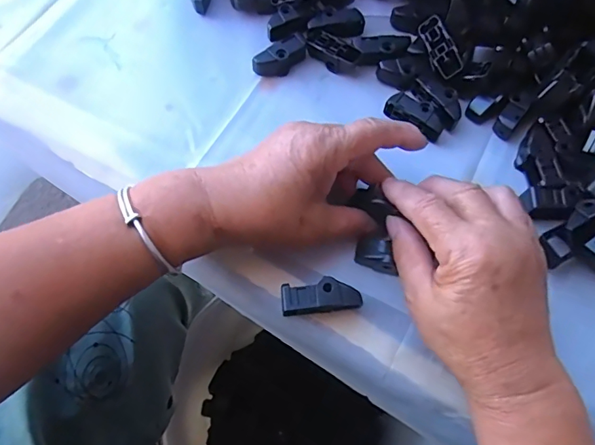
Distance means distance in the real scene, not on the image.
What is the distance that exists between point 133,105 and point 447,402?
29.8 cm

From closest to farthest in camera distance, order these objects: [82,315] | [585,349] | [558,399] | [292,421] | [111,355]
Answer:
[558,399]
[82,315]
[585,349]
[111,355]
[292,421]

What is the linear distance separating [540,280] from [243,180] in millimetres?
173

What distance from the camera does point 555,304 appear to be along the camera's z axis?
0.317 metres

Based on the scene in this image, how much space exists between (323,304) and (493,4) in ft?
0.881

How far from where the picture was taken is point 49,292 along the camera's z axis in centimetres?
24.6

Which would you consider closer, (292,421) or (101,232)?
(101,232)

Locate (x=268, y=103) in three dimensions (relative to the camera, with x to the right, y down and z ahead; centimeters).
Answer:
(-2.3, -9.3, 37.0)

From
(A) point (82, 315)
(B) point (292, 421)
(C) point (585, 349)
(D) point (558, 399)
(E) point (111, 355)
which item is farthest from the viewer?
(B) point (292, 421)

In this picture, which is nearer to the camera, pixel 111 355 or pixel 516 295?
pixel 516 295

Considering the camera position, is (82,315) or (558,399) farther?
(82,315)

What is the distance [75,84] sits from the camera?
1.188ft

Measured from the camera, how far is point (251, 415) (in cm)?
64.9

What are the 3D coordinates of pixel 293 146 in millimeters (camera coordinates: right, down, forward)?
(-2, -44, 277)

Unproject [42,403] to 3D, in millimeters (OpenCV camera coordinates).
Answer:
(-177, 126, 332)

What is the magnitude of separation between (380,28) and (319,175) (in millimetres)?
188

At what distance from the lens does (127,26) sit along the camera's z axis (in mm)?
393

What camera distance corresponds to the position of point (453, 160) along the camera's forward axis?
356 millimetres

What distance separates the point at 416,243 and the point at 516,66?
18.1 centimetres

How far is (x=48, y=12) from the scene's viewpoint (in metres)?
0.393

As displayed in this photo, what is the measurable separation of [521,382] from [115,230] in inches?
8.88

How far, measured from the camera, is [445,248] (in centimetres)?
25.5

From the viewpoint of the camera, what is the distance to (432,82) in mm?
363
